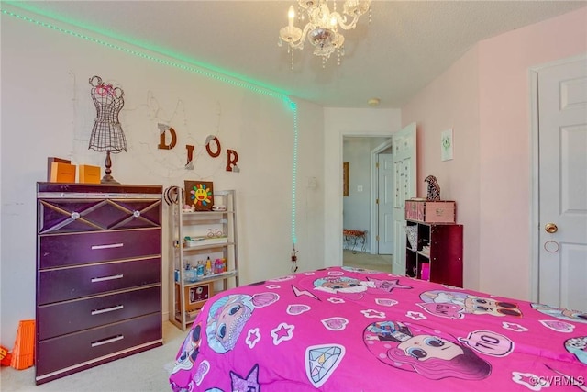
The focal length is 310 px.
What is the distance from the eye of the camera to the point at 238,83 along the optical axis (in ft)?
10.8

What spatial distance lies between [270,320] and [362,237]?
5.00 metres

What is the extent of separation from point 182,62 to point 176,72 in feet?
0.38

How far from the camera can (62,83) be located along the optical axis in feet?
7.34

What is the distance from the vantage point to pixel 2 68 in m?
2.01

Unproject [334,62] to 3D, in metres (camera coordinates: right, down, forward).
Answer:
(0.39, -1.26, 2.92)

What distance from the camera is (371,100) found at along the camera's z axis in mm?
3912

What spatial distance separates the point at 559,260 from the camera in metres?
2.17

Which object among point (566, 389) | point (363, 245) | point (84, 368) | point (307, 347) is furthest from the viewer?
point (363, 245)

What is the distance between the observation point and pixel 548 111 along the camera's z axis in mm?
2205

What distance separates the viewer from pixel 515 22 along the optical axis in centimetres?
225

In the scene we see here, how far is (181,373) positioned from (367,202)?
4.99 meters

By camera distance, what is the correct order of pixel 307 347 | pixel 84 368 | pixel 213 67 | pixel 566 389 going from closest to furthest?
pixel 566 389 → pixel 307 347 → pixel 84 368 → pixel 213 67

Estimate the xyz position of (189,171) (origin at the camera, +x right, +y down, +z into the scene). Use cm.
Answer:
(-98, -23, 291)

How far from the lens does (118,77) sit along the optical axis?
8.18ft

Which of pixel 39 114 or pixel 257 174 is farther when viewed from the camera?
pixel 257 174

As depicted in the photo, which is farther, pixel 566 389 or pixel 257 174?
pixel 257 174

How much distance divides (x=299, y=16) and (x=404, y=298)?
1.98 meters

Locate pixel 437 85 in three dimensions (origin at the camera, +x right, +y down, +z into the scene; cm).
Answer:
(152, -117, 327)

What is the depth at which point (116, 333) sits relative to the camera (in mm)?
2078

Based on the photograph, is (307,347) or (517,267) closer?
(307,347)

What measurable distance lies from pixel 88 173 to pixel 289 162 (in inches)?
86.9

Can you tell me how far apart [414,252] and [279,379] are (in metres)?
2.55
